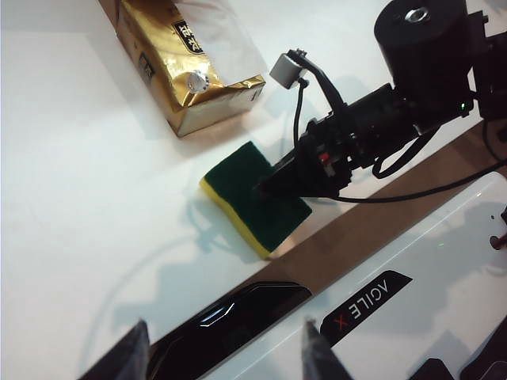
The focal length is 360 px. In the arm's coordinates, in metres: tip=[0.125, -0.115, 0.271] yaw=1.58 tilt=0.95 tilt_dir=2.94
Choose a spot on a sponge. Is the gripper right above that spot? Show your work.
Sponge: pixel (253, 202)
Going straight down, the gripper lands at: (168, 343)
Error right in the image ≈ 0.067 m
Error up in the image ≈ 0.132 m
Image right, in the arm's axes = (cos(yaw), sin(yaw)) = (cos(1.58), sin(1.58)) = (-0.009, 1.000)
Image up, in the arm's axes = (-sin(yaw), cos(yaw)) = (-1.000, -0.009)
Move = error right · image right + error up · image up = 0.067 · (-0.009, 1.000) + 0.132 · (-1.000, -0.009) = (-0.133, 0.066) m
Goal = tip + move = (0.125, -0.115) + (-0.133, 0.066) = (-0.008, -0.049) m
Length of the move = √((-0.133)² + 0.066²) = 0.148 m
Lined up (within 0.02 m)? 0.148 ≥ 0.02, so no
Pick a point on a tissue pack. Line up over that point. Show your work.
Tissue pack: pixel (191, 71)
Going straight down, the gripper lands at: (168, 343)
Error right in the image ≈ -0.011 m (measured parallel to the ground, though from here the point appears right of the landing spot)
Error up in the image ≈ 0.241 m
Image right, in the arm's axes = (cos(yaw), sin(yaw)) = (cos(1.58), sin(1.58)) = (-0.009, 1.000)
Image up, in the arm's axes = (-sin(yaw), cos(yaw)) = (-1.000, -0.009)
Move = error right · image right + error up · image up = -0.011 · (-0.009, 1.000) + 0.241 · (-1.000, -0.009) = (-0.241, -0.013) m
Goal = tip + move = (0.125, -0.115) + (-0.241, -0.013) = (-0.116, -0.128) m
Length of the move = √((-0.241)² + (-0.013)²) = 0.241 m
Lined up already (within 0.02 m)? 0.241 ≥ 0.02, so no
